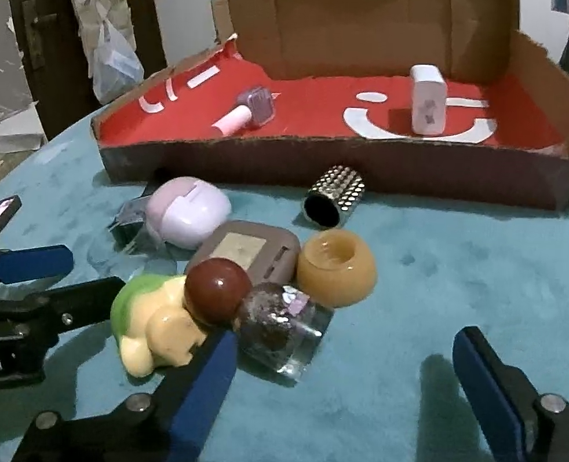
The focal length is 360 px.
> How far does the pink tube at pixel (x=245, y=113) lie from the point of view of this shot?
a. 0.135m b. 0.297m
b. 0.297m
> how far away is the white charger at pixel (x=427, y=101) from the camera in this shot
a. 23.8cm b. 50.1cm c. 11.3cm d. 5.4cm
a. 23.8cm
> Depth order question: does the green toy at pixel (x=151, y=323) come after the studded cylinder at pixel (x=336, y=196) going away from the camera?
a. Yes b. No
b. No
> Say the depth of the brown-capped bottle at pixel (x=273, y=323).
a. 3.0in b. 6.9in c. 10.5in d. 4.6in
d. 4.6in
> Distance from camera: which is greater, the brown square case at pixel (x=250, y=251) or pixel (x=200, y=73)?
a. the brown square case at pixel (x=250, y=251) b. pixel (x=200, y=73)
b. pixel (x=200, y=73)
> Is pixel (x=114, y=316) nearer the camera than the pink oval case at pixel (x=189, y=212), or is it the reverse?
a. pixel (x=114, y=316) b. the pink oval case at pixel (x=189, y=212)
a. pixel (x=114, y=316)
